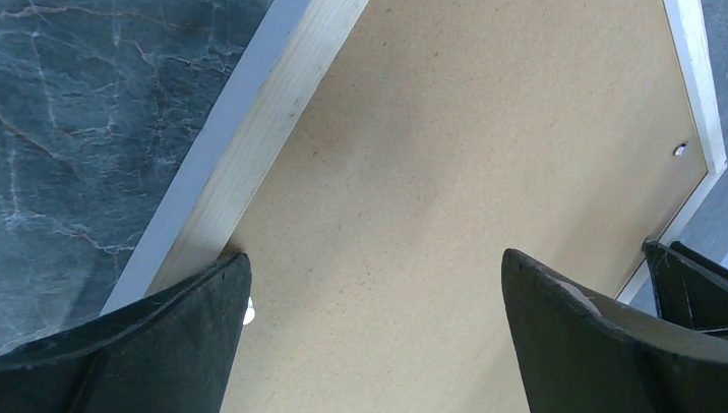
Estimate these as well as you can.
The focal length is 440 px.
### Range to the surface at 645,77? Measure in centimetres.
26 cm.

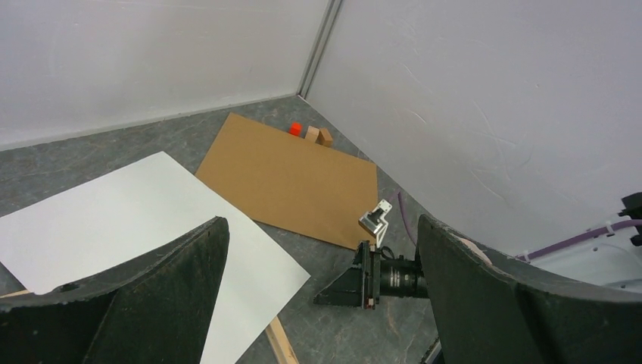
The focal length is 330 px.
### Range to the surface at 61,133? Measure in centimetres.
60 cm.

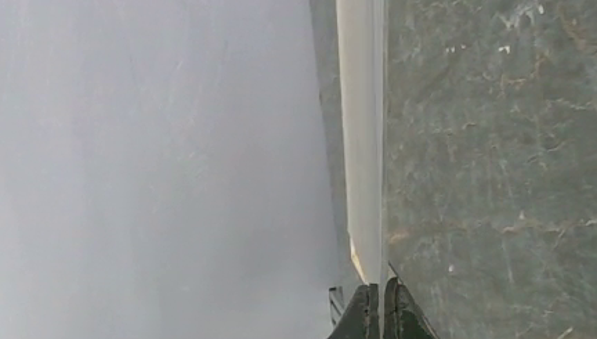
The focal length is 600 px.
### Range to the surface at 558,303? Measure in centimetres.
24 cm.

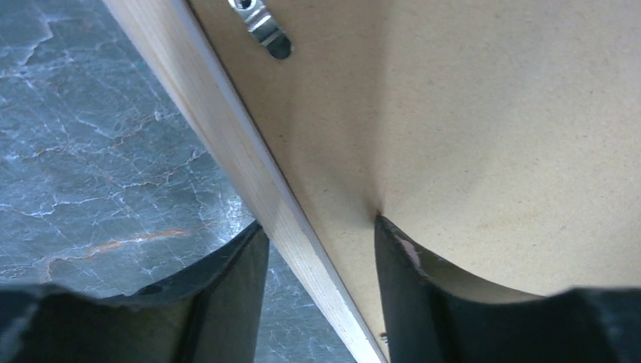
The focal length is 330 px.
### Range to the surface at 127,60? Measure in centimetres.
11 cm.

